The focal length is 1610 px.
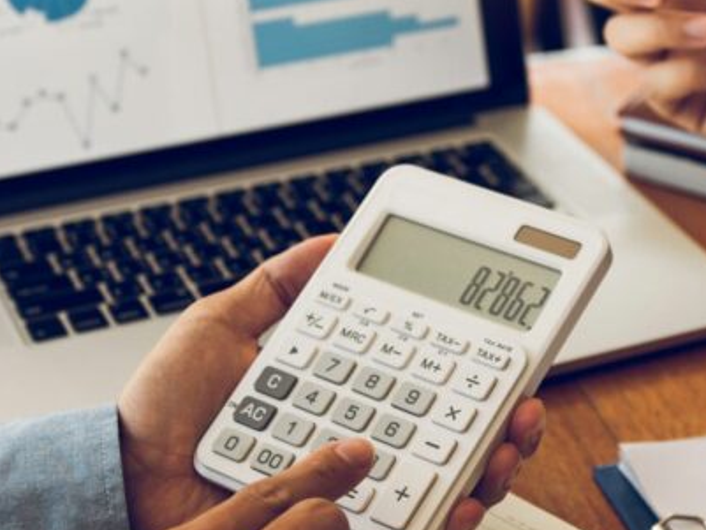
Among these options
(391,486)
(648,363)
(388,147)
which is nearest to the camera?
(391,486)

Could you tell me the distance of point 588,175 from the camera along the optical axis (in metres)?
1.02

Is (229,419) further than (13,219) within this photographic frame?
No

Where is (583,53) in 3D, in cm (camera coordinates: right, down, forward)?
(17, -16, 121)

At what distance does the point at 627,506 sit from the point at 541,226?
140mm

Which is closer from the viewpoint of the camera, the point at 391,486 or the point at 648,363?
the point at 391,486

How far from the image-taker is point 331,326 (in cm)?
72

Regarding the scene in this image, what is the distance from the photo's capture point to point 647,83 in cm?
95

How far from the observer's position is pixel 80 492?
0.71 m

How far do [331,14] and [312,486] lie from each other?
0.46 meters

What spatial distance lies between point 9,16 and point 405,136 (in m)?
0.26

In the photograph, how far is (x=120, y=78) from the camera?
3.26 ft

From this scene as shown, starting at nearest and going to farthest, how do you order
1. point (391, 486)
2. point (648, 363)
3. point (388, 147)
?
point (391, 486)
point (648, 363)
point (388, 147)

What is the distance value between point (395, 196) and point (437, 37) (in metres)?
0.32

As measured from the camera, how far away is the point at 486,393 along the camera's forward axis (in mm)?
670

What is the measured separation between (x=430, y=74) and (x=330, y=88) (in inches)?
2.7

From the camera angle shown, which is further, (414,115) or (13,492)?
(414,115)

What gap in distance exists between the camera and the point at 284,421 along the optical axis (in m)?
0.70

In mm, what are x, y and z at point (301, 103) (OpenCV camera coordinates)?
(-32, -103, 1030)

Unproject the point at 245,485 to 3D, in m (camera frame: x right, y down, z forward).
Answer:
(-0.04, 0.09, 0.68)

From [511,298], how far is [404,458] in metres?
0.09

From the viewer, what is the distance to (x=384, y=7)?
1035mm

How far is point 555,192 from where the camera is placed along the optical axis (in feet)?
3.29
